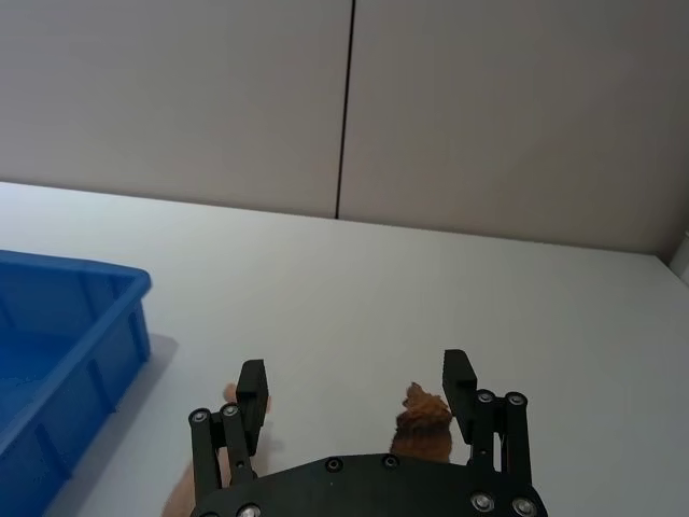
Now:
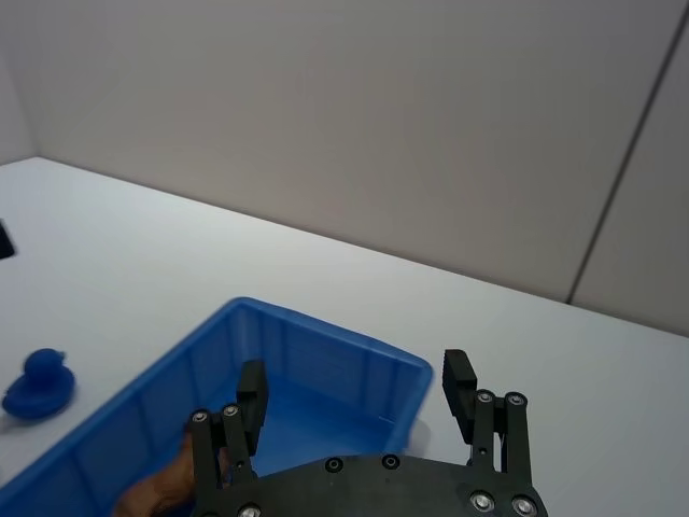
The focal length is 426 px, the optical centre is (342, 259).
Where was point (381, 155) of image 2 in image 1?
[127, 91]
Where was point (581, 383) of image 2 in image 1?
[334, 278]
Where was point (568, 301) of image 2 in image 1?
[337, 215]
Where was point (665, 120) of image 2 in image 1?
[367, 31]
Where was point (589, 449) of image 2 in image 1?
[329, 328]
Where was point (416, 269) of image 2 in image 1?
[190, 209]
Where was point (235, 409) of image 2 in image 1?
on the gripper
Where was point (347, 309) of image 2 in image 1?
[105, 254]
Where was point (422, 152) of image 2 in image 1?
[168, 83]
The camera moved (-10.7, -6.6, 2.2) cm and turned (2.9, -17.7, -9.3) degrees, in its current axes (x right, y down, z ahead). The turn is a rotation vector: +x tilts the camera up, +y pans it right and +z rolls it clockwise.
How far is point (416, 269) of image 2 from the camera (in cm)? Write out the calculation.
Same point in image 1: (190, 209)
Lens distortion: small
Corrected for the turn = (190, 209) rotated by (-2.9, 17.7, 9.3) degrees = (335, 221)
Disparity in x = 335 - 416 = -81 px
Pixels from centre = 335 - 342 = -7 px
Depth = (focal length * move right - pixels from centre * move ahead) / disparity = (426 * (-10.7) - (-7) * 2.2) / (-81) = (-4558.2 - (-15.4)) / (-81) = -4542.8 / (-81) = 56.1 cm
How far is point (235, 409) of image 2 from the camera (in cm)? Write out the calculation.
Same point in image 1: it moves with the camera, so can't triangulate
Depth by eye ≈ 14.8 cm
